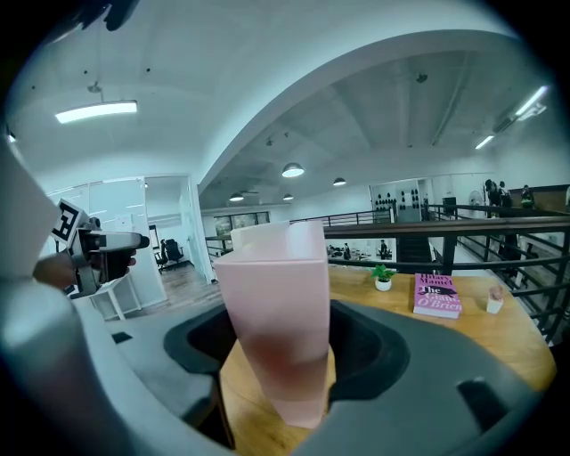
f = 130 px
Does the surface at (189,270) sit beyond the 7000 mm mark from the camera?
no
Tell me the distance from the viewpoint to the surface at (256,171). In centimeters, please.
517.8 cm, roughly.
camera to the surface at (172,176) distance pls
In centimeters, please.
About 208.4 cm.
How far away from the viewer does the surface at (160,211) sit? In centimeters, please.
That's 386.2 cm.
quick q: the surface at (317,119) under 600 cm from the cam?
yes
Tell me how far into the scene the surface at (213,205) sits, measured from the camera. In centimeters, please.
Somewhere near 524.3 cm.
